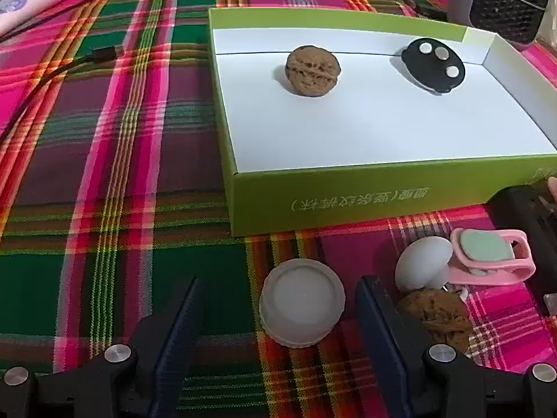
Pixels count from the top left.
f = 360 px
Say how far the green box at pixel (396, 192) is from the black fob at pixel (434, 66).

13.1 cm

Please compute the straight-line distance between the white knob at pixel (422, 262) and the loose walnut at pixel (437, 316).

2.1 cm

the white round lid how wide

2.8 cm

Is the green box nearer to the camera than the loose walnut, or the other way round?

the loose walnut

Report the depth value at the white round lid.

10.8 cm

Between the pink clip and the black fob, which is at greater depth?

the black fob

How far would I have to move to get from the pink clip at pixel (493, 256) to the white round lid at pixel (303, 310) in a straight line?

7.8 cm

